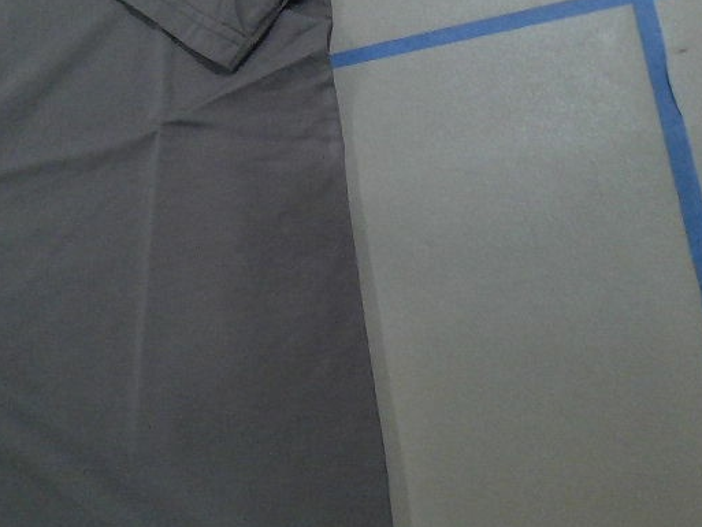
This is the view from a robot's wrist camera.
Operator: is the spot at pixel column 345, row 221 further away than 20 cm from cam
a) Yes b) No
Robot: a
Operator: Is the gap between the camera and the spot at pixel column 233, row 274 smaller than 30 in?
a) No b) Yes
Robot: b
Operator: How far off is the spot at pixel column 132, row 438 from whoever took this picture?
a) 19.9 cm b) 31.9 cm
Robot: b
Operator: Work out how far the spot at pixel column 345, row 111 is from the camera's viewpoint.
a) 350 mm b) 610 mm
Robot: a
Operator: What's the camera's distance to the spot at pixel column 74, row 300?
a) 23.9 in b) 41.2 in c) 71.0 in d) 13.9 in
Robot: d
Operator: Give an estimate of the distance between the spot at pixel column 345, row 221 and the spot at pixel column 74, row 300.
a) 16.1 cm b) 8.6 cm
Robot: a
